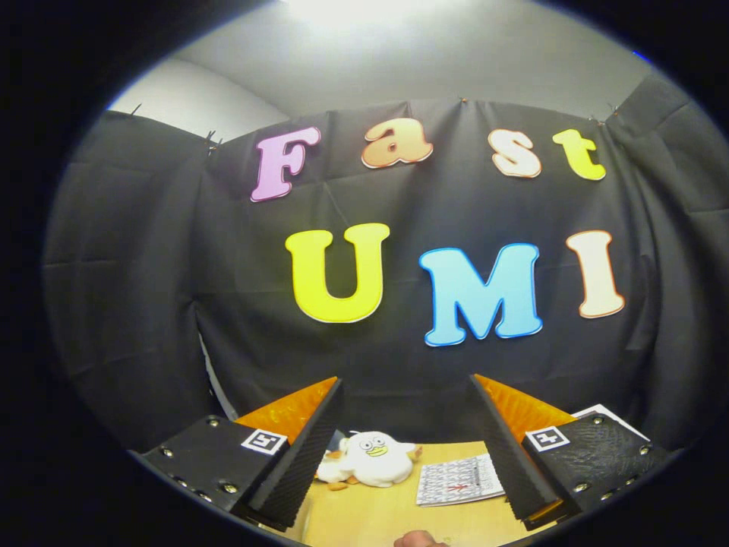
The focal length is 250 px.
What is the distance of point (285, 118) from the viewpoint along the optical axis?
1970mm

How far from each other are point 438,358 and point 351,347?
0.27 metres

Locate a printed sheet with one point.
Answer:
[458,481]

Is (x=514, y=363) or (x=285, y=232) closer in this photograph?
(x=514, y=363)

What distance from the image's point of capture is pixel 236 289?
85.9cm

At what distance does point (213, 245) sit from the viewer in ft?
2.99

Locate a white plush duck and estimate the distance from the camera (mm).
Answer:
(370, 457), 398 mm

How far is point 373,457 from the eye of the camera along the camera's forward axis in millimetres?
398

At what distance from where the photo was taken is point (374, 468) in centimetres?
37.6

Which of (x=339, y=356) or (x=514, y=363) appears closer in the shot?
(x=514, y=363)

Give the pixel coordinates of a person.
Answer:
(418, 538)

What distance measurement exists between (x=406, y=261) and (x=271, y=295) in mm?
473

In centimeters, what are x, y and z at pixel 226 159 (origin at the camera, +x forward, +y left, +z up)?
(98.8, 72.2, 65.1)

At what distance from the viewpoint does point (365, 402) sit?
0.71 meters

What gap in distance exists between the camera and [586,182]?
587 mm

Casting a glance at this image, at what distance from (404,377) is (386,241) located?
1.586ft

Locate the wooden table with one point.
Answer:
[367,516]

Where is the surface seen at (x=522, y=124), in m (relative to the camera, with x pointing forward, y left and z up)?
(0.674, -0.590, 0.705)

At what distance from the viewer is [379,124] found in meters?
0.83

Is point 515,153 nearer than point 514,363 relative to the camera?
No

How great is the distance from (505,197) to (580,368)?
0.70 m
